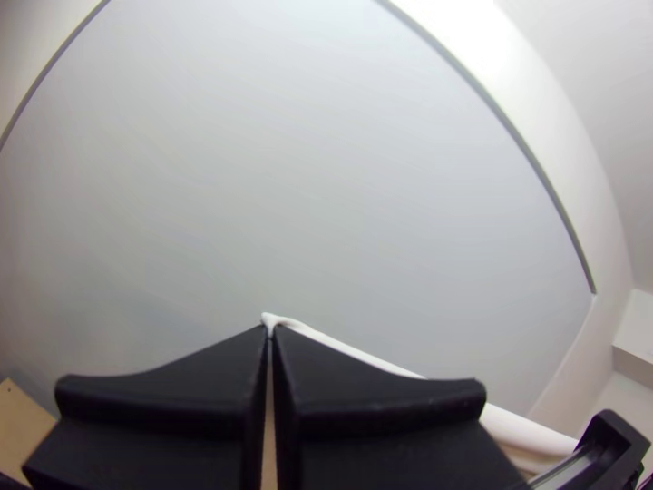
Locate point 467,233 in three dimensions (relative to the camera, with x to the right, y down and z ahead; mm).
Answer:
(339, -28, 694)

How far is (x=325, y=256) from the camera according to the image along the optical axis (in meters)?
0.621

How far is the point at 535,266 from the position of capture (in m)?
0.764

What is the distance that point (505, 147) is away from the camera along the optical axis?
0.713 meters

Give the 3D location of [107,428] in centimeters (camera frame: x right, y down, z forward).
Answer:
(-3.2, 2.9, 3.3)

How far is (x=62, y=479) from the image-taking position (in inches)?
0.78

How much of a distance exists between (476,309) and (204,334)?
645 mm

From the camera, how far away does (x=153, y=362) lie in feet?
1.834

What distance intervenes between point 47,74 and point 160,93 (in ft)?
1.149

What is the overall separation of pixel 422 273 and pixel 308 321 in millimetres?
270

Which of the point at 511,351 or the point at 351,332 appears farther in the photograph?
the point at 511,351

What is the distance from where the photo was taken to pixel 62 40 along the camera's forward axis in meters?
0.441

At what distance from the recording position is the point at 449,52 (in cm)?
66.4

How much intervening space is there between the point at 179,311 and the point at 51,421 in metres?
0.392

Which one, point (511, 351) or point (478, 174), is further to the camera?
point (511, 351)

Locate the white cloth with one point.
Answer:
[344, 347]

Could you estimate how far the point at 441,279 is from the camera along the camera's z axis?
68.6 cm
